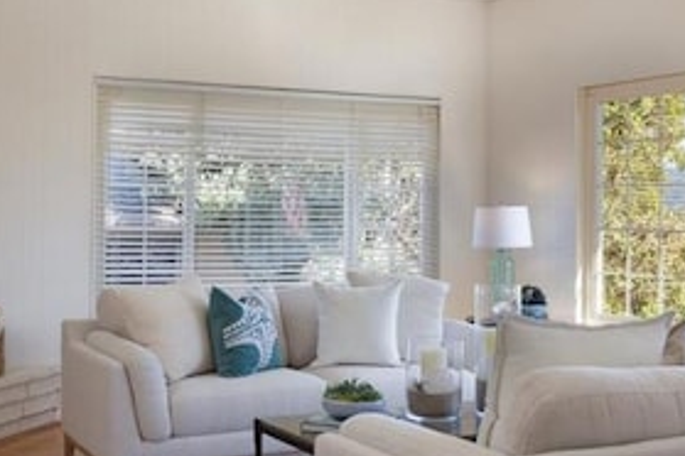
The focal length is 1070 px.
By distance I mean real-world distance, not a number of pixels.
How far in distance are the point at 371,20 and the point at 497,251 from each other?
5.58ft

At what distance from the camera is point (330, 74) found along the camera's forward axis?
6.80 m

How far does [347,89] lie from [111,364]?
3049 millimetres

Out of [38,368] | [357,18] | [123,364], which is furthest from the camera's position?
[357,18]

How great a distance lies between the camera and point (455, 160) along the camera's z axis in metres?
7.23

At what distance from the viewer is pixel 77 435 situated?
15.3 ft

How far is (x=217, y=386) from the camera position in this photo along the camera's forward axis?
4548mm

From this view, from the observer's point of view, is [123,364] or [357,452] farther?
[123,364]

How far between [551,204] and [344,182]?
1.31m

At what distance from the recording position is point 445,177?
721 cm

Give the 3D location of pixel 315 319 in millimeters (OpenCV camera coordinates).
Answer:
(-135, 454, 5344)

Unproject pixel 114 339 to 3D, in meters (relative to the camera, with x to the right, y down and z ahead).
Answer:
(-0.99, 0.48, 4.65)

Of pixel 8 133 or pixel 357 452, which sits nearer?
pixel 357 452

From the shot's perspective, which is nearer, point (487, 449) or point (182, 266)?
point (487, 449)

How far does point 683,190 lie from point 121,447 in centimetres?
339

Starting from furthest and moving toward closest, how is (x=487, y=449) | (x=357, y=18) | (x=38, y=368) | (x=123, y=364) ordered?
(x=357, y=18) > (x=38, y=368) > (x=123, y=364) > (x=487, y=449)

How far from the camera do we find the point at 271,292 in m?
5.37

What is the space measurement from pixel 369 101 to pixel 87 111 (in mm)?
1877

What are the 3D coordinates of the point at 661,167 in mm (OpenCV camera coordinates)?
(1800, -341, 6061)

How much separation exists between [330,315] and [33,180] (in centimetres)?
195

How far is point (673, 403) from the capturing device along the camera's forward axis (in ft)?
8.11

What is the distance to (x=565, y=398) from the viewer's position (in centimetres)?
233

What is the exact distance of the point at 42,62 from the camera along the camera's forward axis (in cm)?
594
